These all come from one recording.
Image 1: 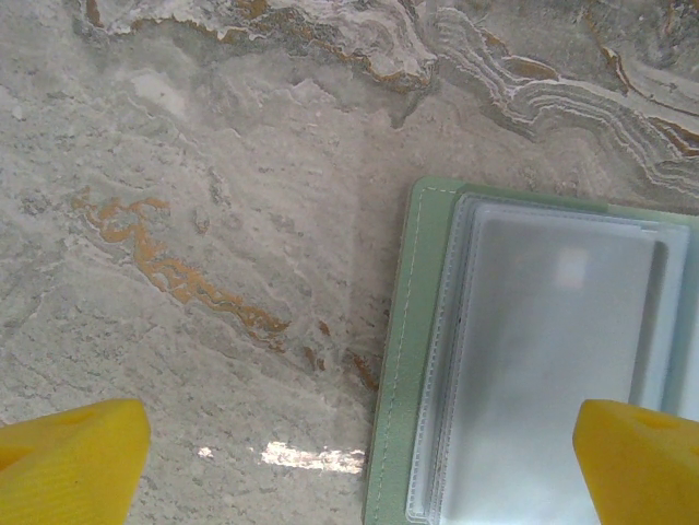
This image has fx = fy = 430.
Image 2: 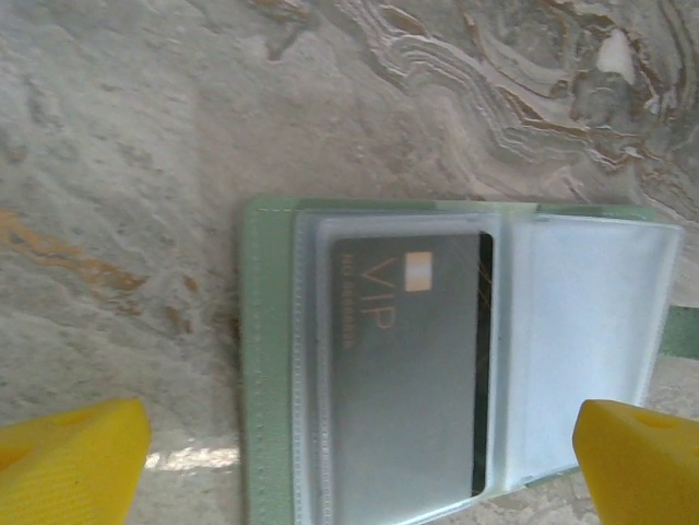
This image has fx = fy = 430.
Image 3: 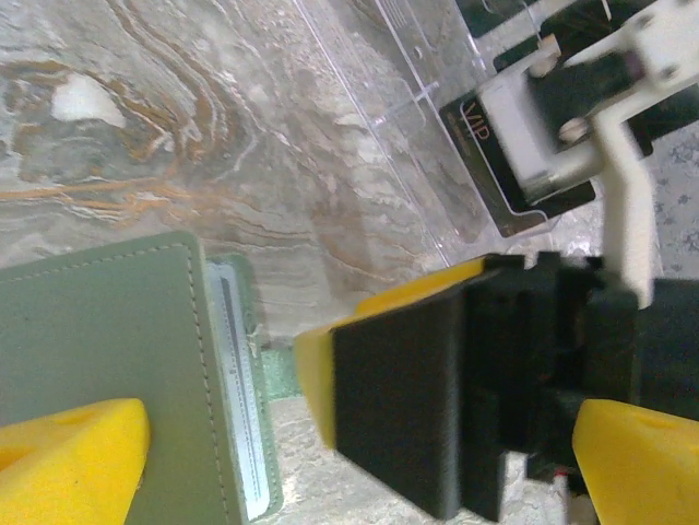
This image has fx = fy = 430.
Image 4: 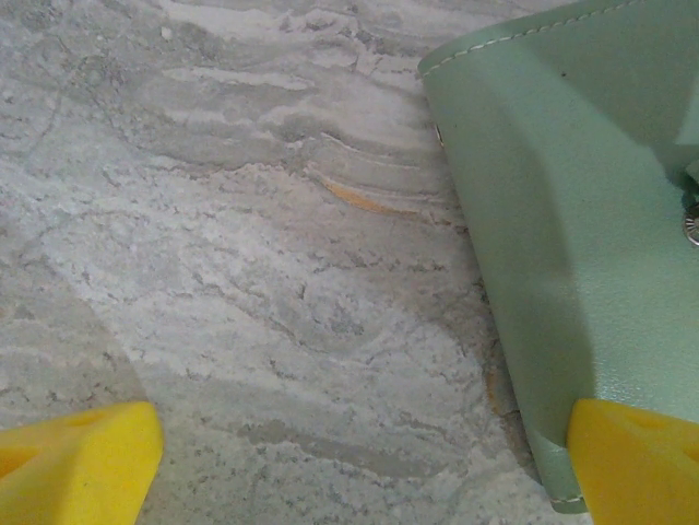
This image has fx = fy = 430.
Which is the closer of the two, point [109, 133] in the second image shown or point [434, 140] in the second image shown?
point [109, 133] in the second image shown
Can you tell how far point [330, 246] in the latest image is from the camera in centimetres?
approximately 10.0cm
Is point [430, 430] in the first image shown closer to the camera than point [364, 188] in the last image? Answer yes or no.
no
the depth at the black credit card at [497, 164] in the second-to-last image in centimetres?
approximately 25.2cm
